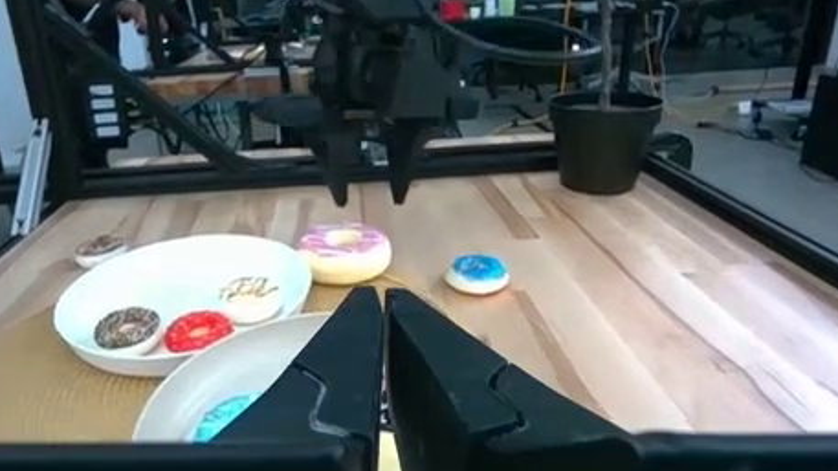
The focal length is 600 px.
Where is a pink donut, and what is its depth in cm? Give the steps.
Position in the image: (343, 246)
Edges: (306, 257), (392, 250)
Size in pixels = √((392 - 306)² + (257 - 250)²) = 86 px
True size ≈ 7.4 cm
Distance = focal length × true size / size in pixels = 600 × 7.4 / 86 = 51.6 cm
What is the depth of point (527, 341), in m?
0.409
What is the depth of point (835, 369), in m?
0.360
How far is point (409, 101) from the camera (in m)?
0.429
